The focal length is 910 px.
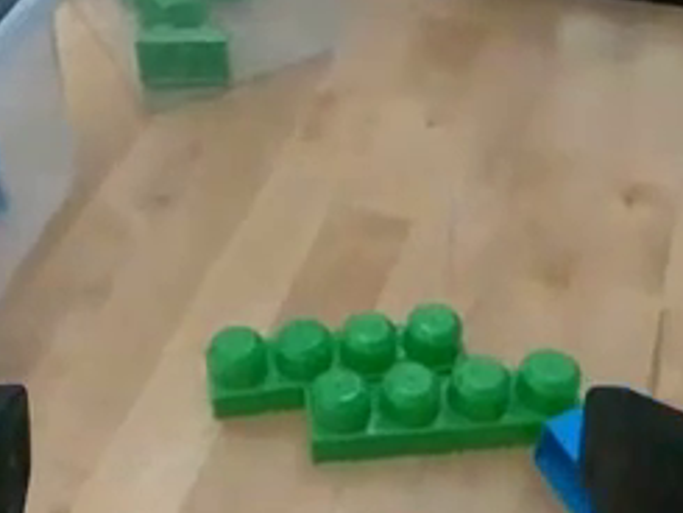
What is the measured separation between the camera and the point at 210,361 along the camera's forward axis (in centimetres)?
43.8

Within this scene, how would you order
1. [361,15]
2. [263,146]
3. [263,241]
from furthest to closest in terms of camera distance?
[361,15] > [263,146] > [263,241]

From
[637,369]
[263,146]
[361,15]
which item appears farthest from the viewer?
[361,15]

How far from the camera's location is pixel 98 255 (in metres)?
0.523

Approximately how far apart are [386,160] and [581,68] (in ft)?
0.565

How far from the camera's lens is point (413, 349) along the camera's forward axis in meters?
0.446

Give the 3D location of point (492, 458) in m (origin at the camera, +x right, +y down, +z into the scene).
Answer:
(0.069, 0.096, 0.439)

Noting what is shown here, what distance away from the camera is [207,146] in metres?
0.594

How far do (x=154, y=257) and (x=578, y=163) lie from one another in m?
0.271

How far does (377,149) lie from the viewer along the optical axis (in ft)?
1.965

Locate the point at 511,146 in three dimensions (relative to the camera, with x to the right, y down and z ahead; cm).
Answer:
(10.6, -7.0, 60.5)

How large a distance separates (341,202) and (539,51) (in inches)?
8.48

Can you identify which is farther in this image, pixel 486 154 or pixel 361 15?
pixel 361 15

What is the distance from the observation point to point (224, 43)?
609mm

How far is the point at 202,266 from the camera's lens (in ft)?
1.709

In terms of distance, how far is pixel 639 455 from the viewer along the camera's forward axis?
0.318 feet

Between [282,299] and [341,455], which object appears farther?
[282,299]

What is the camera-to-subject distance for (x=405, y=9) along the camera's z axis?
71.5cm

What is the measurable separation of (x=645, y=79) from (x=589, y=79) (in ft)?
0.121

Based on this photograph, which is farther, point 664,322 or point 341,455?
point 664,322

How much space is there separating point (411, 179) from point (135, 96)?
0.204m

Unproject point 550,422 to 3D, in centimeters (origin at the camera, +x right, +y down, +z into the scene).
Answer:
(9.2, 7.5, 42.0)

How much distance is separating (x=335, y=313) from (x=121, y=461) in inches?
5.62
